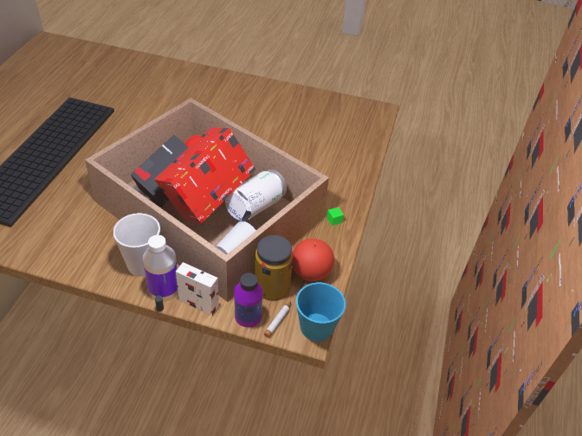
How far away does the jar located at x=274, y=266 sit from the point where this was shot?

around 109.2 centimeters

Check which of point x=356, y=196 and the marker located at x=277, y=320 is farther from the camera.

point x=356, y=196

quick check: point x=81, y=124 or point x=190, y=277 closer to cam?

point x=190, y=277

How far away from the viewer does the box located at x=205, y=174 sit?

around 113.9 centimeters

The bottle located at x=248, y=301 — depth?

around 106.2 centimeters

